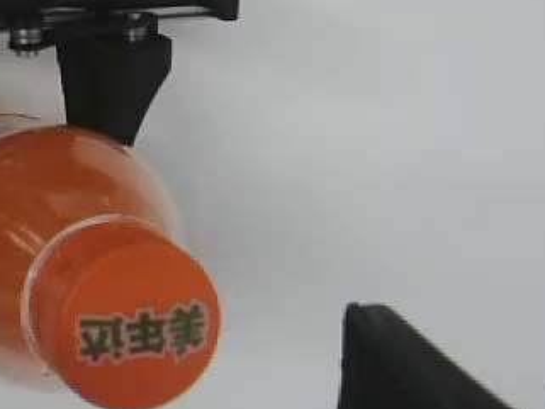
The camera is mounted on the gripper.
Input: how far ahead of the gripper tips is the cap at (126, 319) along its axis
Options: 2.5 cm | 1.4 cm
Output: 1.4 cm
